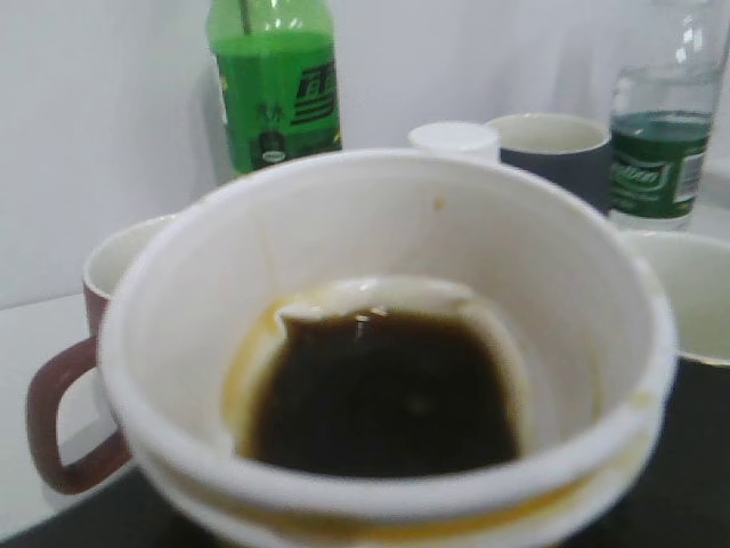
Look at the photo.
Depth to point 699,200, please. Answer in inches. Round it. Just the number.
17
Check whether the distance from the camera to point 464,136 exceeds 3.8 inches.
yes
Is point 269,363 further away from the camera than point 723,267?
no
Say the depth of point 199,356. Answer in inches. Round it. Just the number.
3
